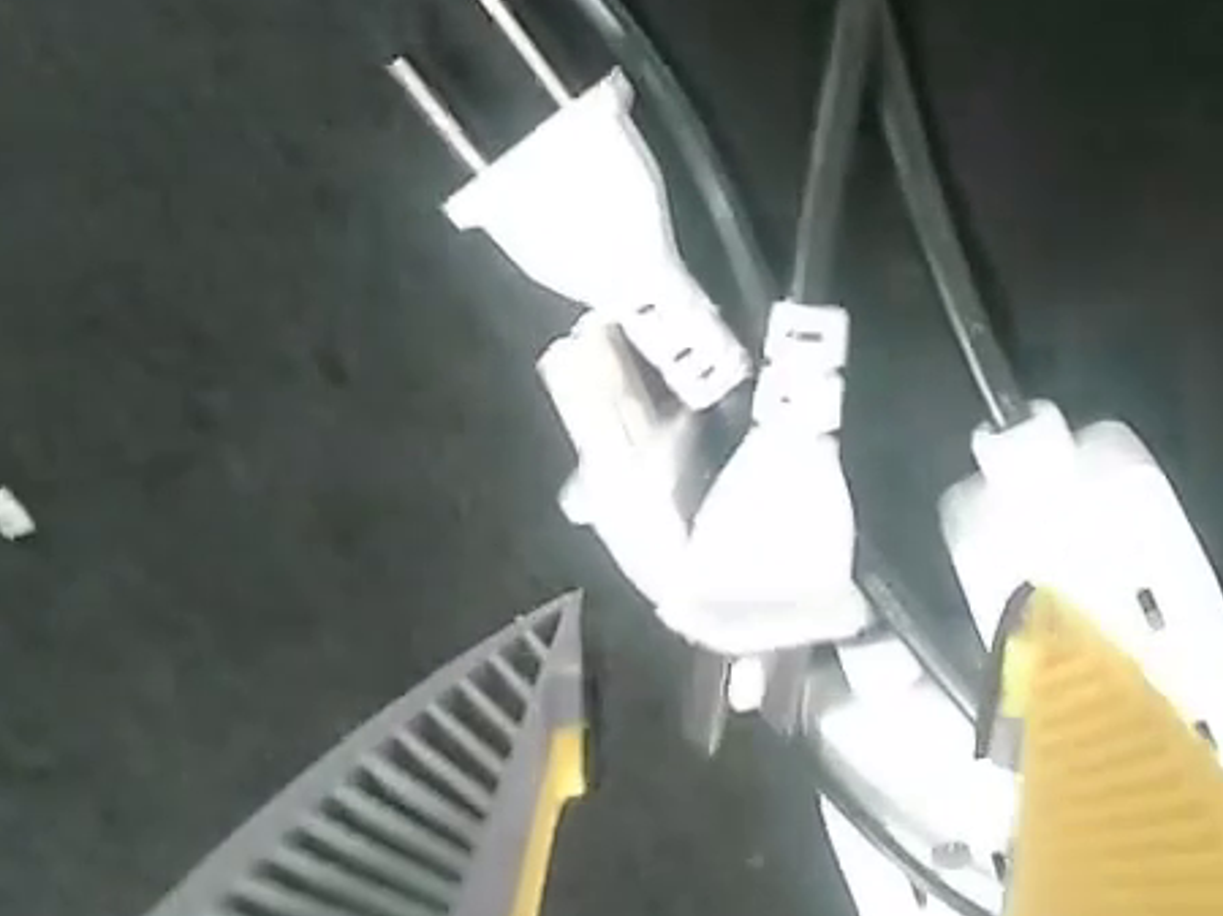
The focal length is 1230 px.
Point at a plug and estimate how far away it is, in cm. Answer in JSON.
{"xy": [574, 205], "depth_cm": 14.7}
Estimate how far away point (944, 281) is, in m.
0.16
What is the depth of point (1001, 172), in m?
0.15
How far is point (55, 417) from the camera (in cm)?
17.1
